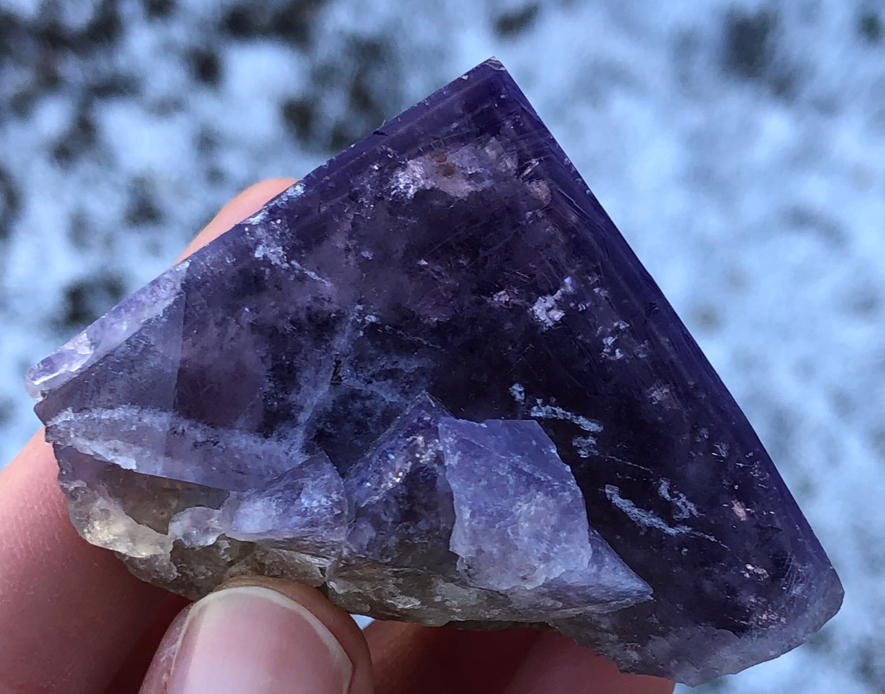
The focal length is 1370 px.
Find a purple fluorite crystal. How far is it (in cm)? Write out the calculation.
Pixel: (437, 413)
Opposite edges: (90, 326), (821, 550)
Size in pixels = sqrt((821 - 90)**2 + (550 - 326)**2) = 765 px
Real size ~ 6.5 cm
Distance = focal length * real size / size in pixels = 1370 * 6.5 / 765 = 11.6 cm
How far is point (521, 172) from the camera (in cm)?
11.4
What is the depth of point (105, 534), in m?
0.122
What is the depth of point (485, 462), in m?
0.115
